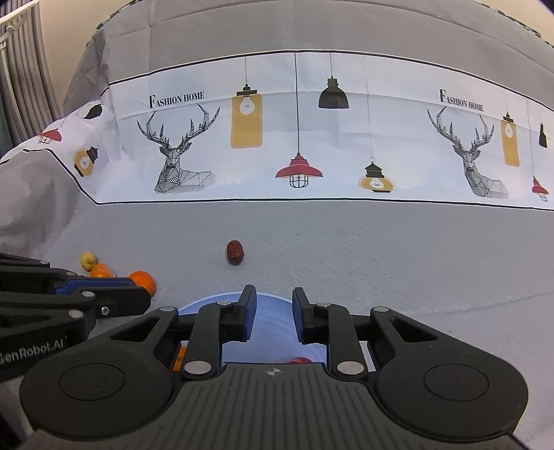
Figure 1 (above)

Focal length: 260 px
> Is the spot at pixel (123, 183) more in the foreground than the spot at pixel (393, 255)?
no
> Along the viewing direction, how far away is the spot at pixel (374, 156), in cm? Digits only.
44.6
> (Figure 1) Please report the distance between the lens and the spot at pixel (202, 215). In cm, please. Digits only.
39.9
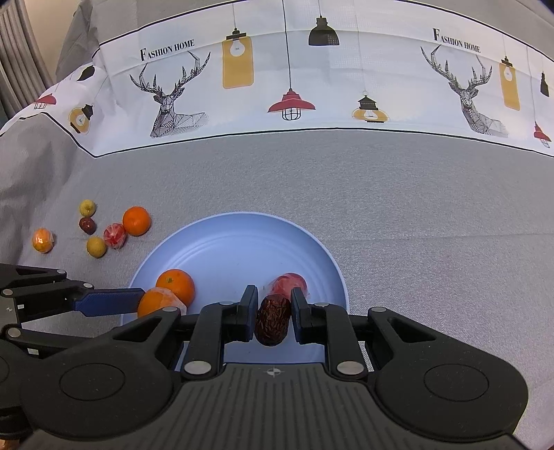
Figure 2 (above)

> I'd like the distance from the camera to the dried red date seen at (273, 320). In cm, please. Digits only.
13.2
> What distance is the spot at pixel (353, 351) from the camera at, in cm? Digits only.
6.5
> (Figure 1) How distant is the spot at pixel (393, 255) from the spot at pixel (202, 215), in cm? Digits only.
28.7
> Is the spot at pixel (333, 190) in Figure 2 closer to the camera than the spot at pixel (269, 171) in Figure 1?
yes
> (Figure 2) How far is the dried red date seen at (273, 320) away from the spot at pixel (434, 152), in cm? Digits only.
35.7
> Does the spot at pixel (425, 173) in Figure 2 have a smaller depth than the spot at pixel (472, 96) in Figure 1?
yes
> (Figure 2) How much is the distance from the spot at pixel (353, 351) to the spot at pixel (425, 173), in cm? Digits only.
32.2
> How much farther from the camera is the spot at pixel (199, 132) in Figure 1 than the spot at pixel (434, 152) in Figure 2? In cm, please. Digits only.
15.6
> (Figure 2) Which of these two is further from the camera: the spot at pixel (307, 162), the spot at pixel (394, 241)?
spot at pixel (307, 162)
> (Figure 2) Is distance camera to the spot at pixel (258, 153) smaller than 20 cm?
no
